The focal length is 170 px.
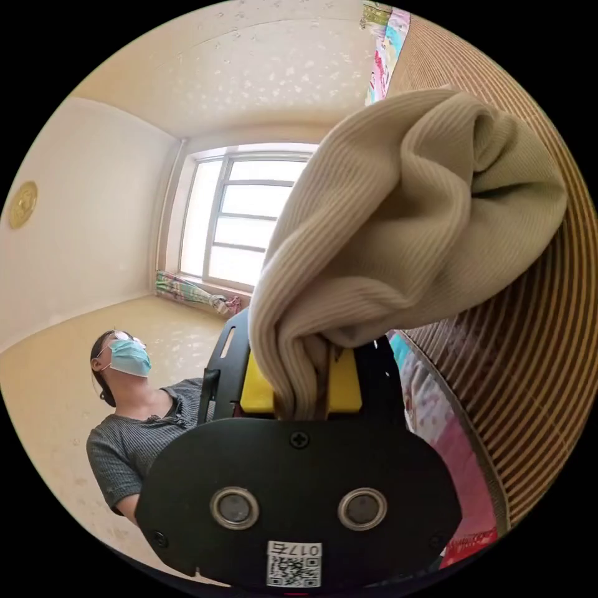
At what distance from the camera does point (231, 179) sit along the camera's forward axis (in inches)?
78.09
